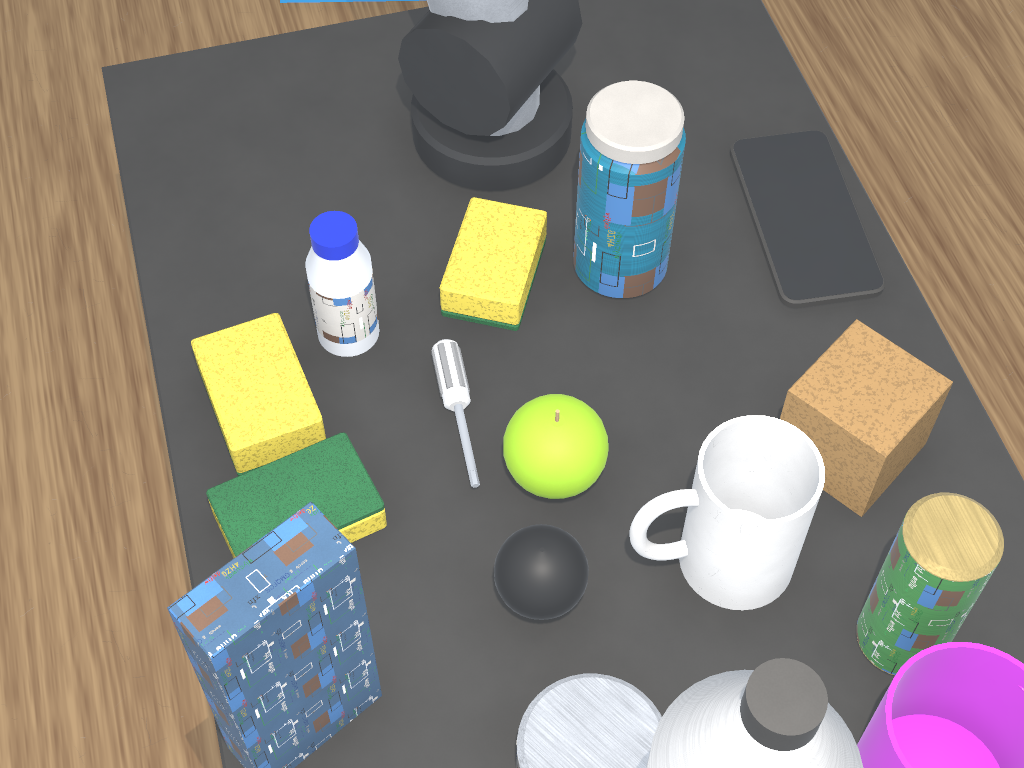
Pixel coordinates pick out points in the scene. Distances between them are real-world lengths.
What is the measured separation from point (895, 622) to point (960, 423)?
7.93 inches

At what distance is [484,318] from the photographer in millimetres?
1014

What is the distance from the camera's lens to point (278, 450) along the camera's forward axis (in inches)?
37.08

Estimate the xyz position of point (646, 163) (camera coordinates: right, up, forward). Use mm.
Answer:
(84, 138, 922)

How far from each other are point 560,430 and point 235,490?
0.20 metres

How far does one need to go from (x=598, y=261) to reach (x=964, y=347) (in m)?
0.98

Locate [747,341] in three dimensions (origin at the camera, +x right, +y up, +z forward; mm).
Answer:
(162, 29, 1015)

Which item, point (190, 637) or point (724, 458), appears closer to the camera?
point (190, 637)

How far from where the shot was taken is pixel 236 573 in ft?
2.32

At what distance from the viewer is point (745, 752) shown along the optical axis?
1.829 feet

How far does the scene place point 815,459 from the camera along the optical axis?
83.7 centimetres

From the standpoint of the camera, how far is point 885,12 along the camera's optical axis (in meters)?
2.19

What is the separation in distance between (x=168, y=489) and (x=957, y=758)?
1.10 m

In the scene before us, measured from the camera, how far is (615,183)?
0.93 meters

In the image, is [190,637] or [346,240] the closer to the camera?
[190,637]

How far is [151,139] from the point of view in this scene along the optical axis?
44.02 inches

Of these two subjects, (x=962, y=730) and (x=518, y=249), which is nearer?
(x=962, y=730)

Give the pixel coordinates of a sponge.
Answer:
(258,392)
